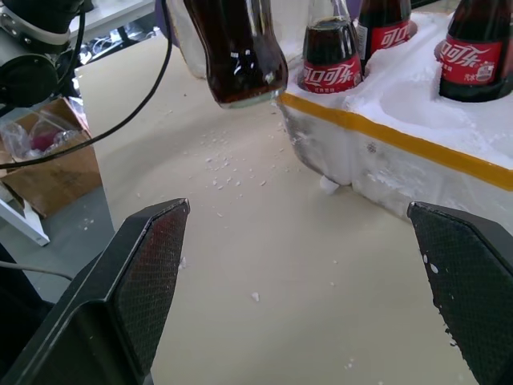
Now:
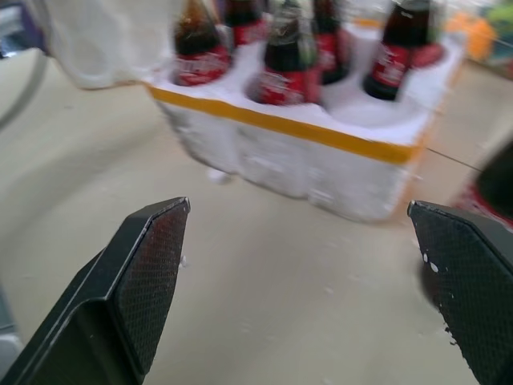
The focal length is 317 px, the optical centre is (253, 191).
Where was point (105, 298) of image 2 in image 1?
on the gripper
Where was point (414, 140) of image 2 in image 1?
out of view
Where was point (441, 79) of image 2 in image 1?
out of view
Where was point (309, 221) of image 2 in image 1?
hidden
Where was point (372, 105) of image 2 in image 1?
out of view
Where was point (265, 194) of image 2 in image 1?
[380, 214]
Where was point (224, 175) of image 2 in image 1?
[335, 186]
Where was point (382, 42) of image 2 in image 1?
out of view
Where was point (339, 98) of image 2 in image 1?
[493, 119]
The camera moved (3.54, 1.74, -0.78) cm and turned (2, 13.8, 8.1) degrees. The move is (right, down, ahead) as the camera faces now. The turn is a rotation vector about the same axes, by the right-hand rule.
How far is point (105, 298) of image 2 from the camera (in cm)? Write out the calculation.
Match in image 1: it moves with the camera, so can't triangulate
Estimated depth: about 5.6 cm
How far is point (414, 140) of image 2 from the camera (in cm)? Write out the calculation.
Match in image 1: out of view, so can't triangulate
Estimated depth: about 19.3 cm
